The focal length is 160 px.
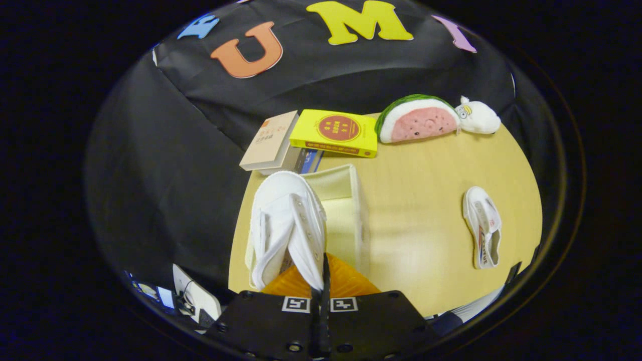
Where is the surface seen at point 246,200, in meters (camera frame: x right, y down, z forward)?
(-0.298, 0.074, 0.551)

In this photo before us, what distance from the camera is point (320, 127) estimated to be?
1.615 feet

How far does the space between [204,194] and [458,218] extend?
3.647 ft

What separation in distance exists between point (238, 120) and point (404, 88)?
863 mm

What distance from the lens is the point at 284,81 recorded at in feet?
1.856

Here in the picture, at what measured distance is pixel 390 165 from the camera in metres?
0.456

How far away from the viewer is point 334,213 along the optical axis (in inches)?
16.54

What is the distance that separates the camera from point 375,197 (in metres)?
0.418

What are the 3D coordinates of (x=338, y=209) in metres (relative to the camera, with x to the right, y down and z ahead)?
(0.034, 0.081, 0.421)

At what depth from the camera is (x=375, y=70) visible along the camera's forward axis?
493 millimetres

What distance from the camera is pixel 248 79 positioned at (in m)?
0.534

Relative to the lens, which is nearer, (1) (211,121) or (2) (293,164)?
(2) (293,164)

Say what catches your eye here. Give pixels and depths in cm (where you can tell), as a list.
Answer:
- white shoe (286, 225)
- open storage box (351, 210)
- counter (421, 241): 31.3 cm

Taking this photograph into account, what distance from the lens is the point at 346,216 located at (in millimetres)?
406

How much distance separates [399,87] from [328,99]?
13.52 inches

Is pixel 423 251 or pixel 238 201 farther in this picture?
pixel 238 201

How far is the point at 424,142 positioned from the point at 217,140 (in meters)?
1.019

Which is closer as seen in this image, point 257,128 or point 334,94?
point 334,94
